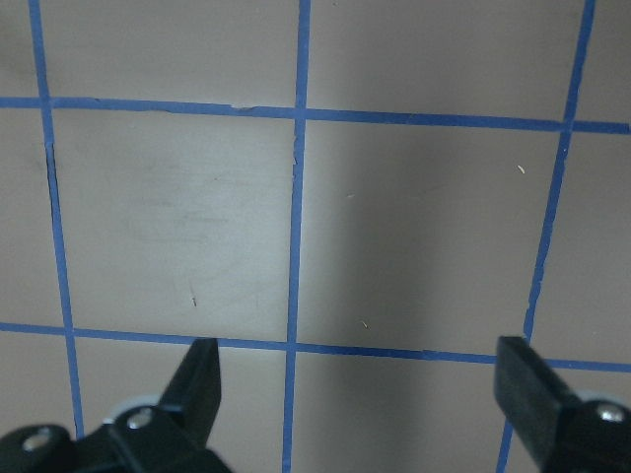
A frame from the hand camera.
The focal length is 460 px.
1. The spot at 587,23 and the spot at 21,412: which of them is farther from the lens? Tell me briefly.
the spot at 21,412
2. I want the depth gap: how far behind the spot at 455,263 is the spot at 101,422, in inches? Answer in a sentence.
The spot at 101,422 is farther by 2.8 inches.
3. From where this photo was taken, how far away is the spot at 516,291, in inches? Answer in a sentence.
Its depth is about 17.9 inches.
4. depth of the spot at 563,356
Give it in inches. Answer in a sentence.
I'd estimate 18.6 inches.
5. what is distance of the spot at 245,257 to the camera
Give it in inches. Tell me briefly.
Somewhere near 18.1 inches.
